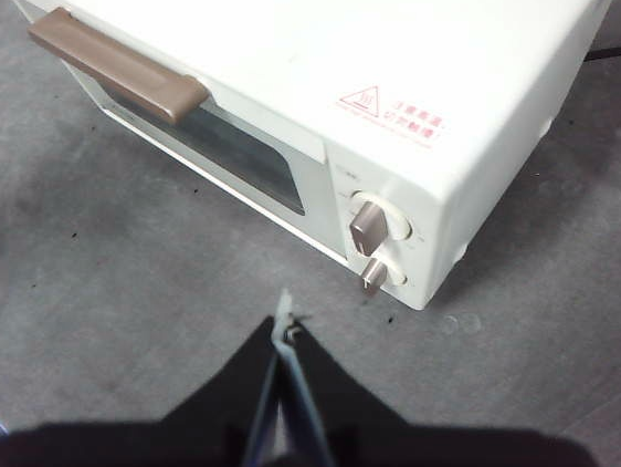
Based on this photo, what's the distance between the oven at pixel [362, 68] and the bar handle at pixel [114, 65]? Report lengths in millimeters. Best guess: 142 millimeters.
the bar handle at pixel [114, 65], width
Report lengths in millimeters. Approximately 26 millimeters.
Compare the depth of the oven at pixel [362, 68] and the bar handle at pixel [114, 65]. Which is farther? It's the bar handle.
